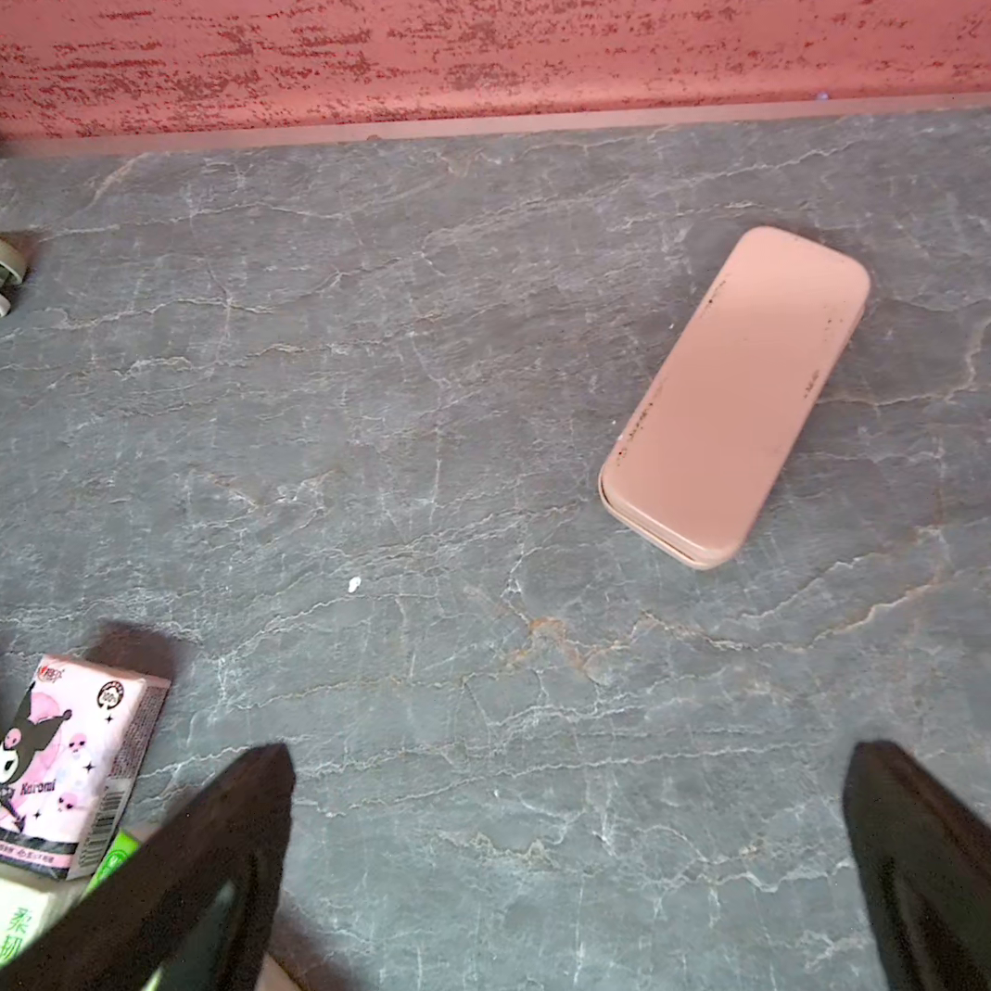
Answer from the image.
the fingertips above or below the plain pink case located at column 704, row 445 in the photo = below
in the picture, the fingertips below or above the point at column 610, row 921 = above
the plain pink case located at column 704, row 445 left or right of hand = right
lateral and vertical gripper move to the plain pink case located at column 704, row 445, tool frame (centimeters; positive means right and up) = (6.3, -4.5)
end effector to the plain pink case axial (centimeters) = 18.7
